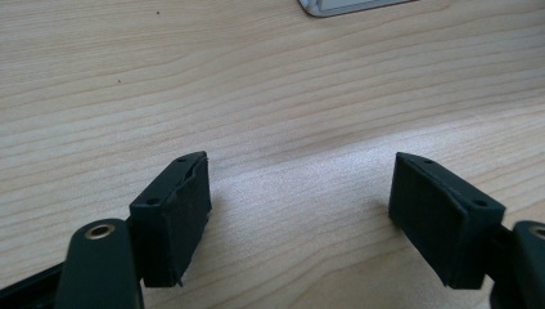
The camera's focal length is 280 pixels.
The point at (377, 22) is 0mm above the tabletop.
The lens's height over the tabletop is 102mm.
